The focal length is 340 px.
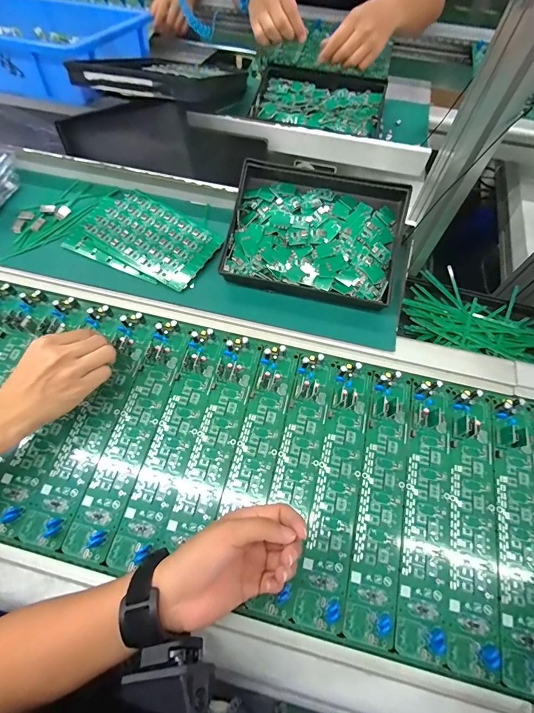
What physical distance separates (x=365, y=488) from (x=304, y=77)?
729 millimetres

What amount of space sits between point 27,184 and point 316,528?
2.146 ft

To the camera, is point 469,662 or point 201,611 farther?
point 469,662

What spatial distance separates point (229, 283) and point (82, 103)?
1.306 ft

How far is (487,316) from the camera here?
570mm

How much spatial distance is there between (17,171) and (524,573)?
0.843 m

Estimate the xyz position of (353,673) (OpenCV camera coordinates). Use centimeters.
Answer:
(7.5, 27.6, 30.1)

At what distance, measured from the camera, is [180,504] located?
1.206 ft

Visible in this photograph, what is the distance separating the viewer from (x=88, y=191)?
21.75 inches

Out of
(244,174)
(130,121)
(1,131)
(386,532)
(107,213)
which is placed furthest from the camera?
(1,131)

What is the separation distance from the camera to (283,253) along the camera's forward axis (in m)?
0.469

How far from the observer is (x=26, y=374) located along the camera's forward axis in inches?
13.46

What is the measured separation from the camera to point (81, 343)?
1.204 ft

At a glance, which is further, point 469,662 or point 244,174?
point 244,174

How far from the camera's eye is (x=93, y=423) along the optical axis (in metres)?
0.404

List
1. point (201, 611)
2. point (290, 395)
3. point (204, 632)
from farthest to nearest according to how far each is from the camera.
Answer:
point (290, 395) > point (204, 632) > point (201, 611)

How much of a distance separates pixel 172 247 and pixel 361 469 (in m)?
0.385

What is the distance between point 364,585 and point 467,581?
10.3 cm

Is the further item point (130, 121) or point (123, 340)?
point (130, 121)

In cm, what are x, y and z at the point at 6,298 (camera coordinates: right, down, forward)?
(-35.8, -8.0, 47.4)

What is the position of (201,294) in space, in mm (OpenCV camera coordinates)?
(-89, -85, 472)

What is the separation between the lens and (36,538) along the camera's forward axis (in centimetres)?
35.2

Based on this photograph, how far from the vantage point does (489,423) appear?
40.9 cm
